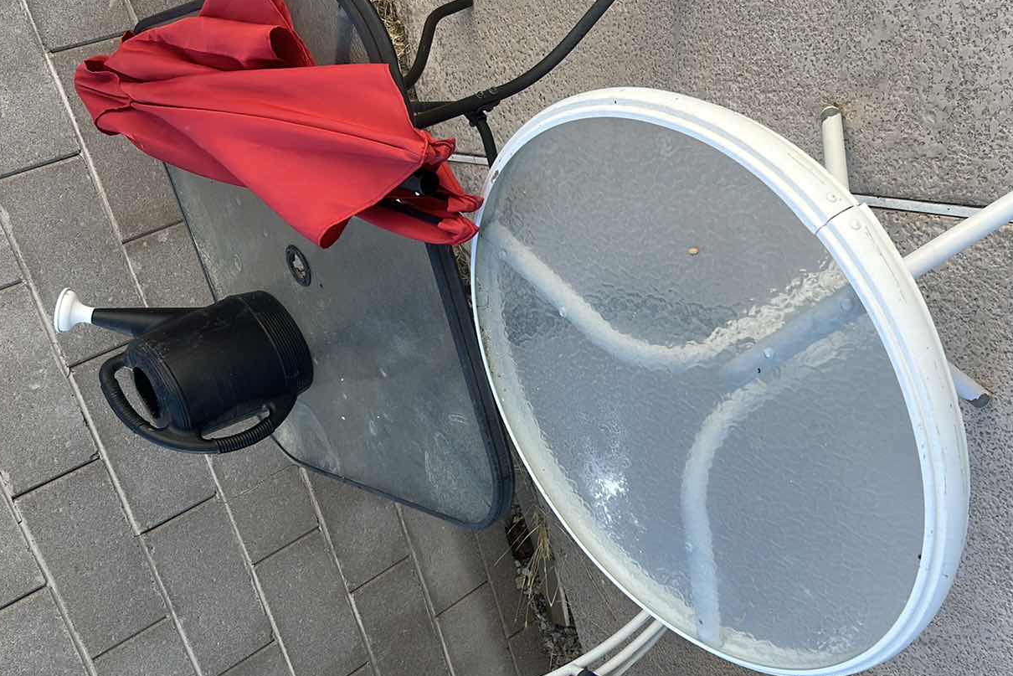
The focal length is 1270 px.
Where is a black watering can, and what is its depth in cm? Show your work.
Position in the image: (201, 365)
Edges: (59, 330), (313, 379)
Size in the image = sqrt((313 - 59)**2 + (379 - 330)**2) = 259 px
Actual size ~ 40.2 cm
Distance from the camera = focal length * actual size / size in the image = 1270 * 40.2 / 259 = 197.1 cm
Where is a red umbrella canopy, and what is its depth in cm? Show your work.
Position in the image: (276, 115)
Edges: (125, 40), (472, 224)
Size in the image = sqrt((472 - 125)**2 + (224 - 40)**2) = 393 px
Actual size ~ 51.2 cm
Distance from the camera = focal length * actual size / size in the image = 1270 * 51.2 / 393 = 165.5 cm
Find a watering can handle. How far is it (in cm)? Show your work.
Position in the image: (178, 435)
Edges: (103, 396), (268, 435)
Size in the image = sqrt((268 - 103)**2 + (435 - 396)**2) = 170 px
Actual size ~ 25.3 cm
Distance from the camera = focal length * actual size / size in the image = 1270 * 25.3 / 170 = 189.0 cm
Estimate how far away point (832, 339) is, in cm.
129.6
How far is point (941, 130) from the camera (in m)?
1.656
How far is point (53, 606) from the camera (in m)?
2.274
